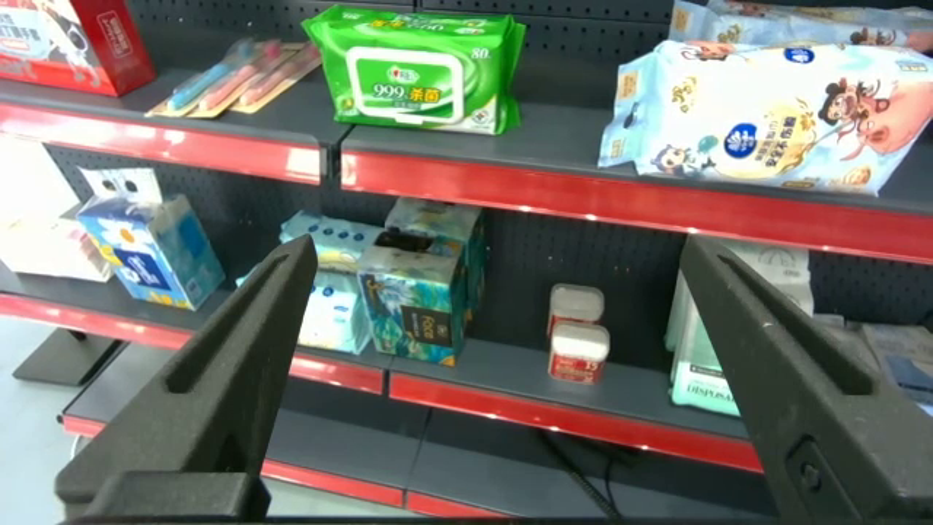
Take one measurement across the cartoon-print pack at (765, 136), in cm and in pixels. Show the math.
Actual size ≈ 10.9 cm
Opposite edges: (762, 184), (772, 48)
Apparent size = √((772 − 762)² + (184 − 48)²) = 136 px
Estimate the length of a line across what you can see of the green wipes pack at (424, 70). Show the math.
Actual size ≈ 18.4 cm
Opposite edges: (324, 64), (512, 76)
Apparent size = √((512 − 324)² + (76 − 64)²) = 188 px
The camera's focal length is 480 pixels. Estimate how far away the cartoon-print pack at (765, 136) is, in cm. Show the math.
Depth = focal length × actual size / apparent size = 480 × 10.9 / 136 = 38.5 cm
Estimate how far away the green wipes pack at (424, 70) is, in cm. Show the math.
Depth = focal length × actual size / apparent size = 480 × 18.4 / 188 = 47.0 cm
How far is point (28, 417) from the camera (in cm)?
117.1
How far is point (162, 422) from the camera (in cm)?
7.4
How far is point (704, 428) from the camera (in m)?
0.670
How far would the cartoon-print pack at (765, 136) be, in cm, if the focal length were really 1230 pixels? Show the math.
Depth = focal length × actual size / apparent size = 1230 × 10.9 / 136 = 98.6 cm
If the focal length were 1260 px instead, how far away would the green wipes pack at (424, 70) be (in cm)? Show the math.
Depth = focal length × actual size / apparent size = 1260 × 18.4 / 188 = 123.3 cm
